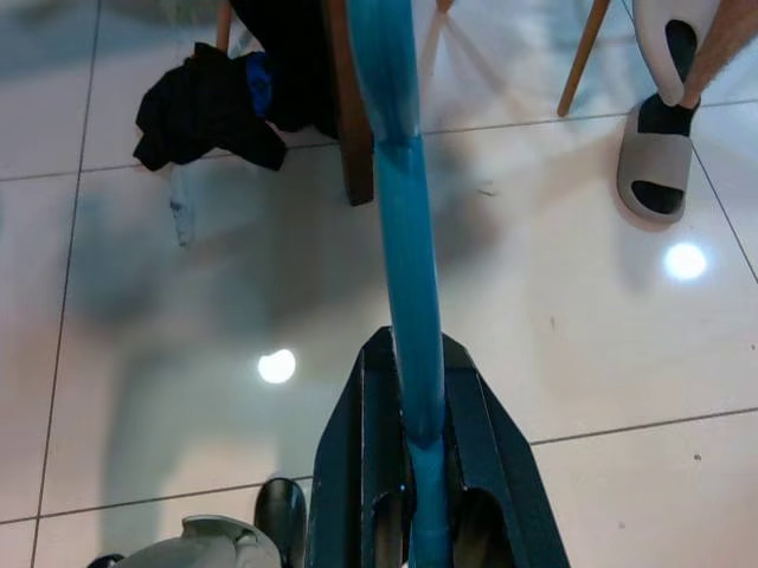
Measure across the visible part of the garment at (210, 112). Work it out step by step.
Real span ≈ 21.0 cm
Endpoints: (210, 46), (210, 149)
Span in the image = 149 − 46 = 103 px
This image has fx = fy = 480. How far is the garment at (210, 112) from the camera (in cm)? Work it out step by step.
Depth = focal length × real span / span in the image = 480 × 21.0 / 103 = 97.9 cm
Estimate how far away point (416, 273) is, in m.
0.066
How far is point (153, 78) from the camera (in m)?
0.989
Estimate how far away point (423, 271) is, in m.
0.066
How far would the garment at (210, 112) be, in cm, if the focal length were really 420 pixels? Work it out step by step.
Depth = focal length × real span / span in the image = 420 × 21.0 / 103 = 85.6 cm
